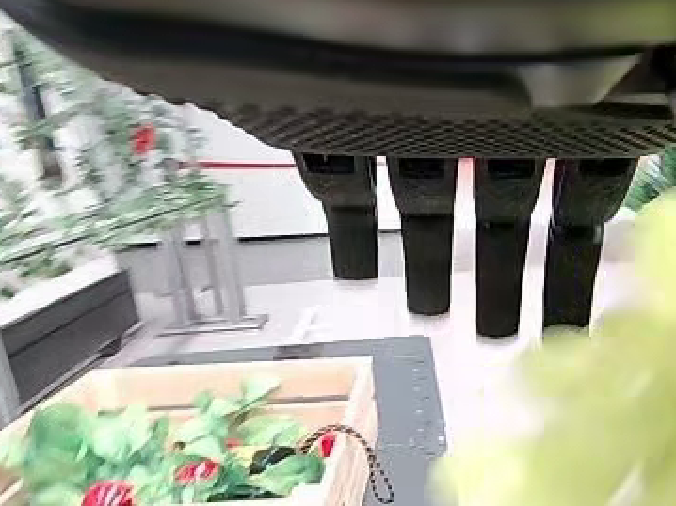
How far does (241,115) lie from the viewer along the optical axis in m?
0.075

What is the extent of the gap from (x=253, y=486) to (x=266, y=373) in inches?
8.18

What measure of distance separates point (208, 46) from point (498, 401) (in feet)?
0.443

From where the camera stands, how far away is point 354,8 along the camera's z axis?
0.177 feet

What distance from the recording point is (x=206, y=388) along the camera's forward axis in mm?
828

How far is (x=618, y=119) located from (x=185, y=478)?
0.655 meters

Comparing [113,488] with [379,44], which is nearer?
[379,44]

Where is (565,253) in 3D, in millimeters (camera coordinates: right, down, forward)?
(58, -1, 140)

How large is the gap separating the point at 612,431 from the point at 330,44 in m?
0.142

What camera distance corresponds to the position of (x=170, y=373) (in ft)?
2.733

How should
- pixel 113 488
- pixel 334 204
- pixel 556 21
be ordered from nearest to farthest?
pixel 556 21, pixel 334 204, pixel 113 488

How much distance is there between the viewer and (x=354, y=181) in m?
0.127

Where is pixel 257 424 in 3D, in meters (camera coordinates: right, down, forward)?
(-0.109, 0.233, 0.793)

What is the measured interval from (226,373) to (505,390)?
2.303 feet

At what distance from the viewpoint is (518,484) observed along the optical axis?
155 millimetres

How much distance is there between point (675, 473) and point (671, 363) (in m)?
0.032

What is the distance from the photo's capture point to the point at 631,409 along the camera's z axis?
0.150m

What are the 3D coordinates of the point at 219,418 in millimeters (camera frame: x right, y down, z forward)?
(-154, 220, 783)

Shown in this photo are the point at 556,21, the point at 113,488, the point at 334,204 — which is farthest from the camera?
the point at 113,488

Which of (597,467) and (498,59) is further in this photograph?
(597,467)

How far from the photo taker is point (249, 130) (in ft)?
0.273

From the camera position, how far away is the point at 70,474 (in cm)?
66.6
